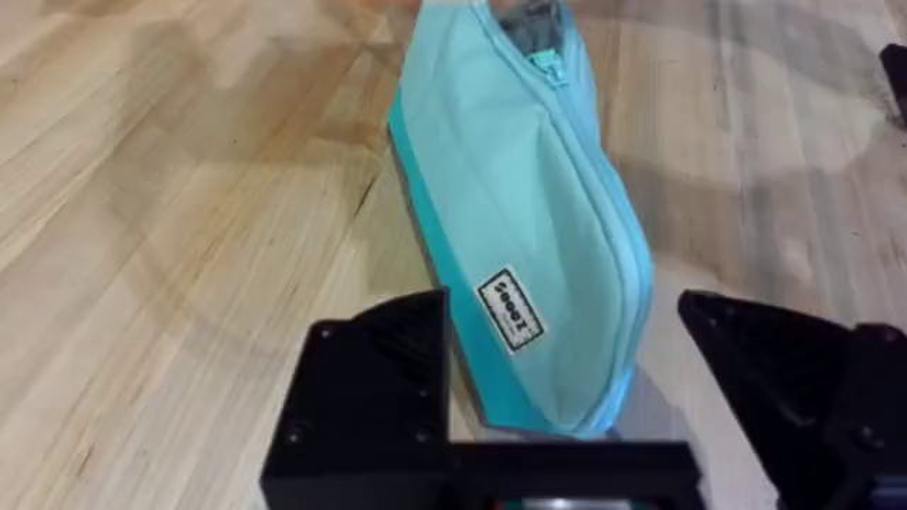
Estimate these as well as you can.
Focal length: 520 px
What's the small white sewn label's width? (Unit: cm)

1.9

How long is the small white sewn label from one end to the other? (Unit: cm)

3.2

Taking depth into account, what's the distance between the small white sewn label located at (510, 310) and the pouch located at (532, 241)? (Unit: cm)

3.0

